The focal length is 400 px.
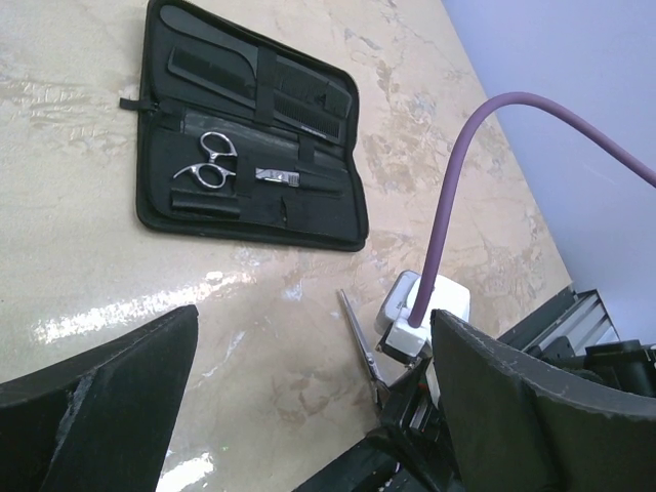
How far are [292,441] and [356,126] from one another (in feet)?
1.057

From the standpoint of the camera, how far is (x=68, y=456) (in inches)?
2.90

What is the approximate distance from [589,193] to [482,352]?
29.19 inches

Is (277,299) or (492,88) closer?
(277,299)

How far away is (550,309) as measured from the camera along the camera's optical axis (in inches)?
24.60

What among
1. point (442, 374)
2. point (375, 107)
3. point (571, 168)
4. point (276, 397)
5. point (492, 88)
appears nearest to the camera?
point (442, 374)

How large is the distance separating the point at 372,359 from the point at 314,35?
39.3 cm

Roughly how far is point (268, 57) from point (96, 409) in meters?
0.378

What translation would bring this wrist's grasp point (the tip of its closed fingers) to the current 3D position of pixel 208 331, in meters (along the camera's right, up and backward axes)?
(-0.086, -0.037, -0.150)

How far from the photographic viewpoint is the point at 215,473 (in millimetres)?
269

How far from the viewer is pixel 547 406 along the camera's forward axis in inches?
2.66

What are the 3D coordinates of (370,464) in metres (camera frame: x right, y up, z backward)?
(0.031, -0.186, -0.343)

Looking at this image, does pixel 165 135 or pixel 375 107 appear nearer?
pixel 165 135

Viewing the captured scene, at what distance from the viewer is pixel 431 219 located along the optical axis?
1.675ft

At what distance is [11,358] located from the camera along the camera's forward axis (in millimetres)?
227

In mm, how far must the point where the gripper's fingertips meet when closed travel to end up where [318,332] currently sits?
213

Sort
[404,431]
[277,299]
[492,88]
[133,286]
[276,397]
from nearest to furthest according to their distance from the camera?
[404,431] → [133,286] → [276,397] → [277,299] → [492,88]

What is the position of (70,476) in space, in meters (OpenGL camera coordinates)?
(-0.050, -0.043, -0.075)

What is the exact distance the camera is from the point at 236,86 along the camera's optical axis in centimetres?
36.9

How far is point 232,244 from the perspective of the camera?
334mm

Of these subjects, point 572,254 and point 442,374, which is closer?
point 442,374

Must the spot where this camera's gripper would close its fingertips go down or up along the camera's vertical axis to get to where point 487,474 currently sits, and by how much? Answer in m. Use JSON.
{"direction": "down", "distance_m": 0.029}

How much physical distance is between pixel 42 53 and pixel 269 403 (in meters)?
0.312

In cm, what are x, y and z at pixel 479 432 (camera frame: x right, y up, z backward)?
(3.6, -4.5, -9.8)

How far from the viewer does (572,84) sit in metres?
0.684

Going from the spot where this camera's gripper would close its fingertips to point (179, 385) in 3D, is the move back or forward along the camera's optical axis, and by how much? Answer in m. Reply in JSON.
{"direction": "back", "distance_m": 0.021}

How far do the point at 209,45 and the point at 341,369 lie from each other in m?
0.314
